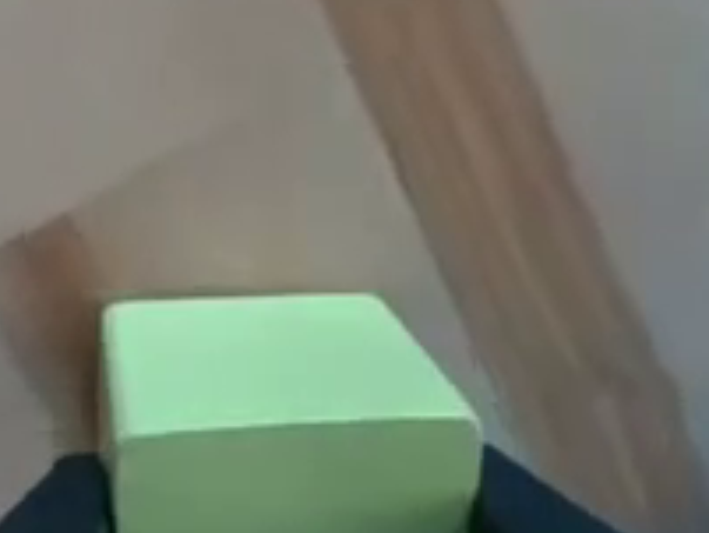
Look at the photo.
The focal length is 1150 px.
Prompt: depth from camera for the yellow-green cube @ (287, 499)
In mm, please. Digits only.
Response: 91

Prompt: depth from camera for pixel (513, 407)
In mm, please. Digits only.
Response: 134

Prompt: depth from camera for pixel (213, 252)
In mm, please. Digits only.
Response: 120

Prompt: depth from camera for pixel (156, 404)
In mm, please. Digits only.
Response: 93

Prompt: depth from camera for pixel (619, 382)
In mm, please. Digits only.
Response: 136

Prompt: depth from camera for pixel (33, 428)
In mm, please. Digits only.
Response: 121

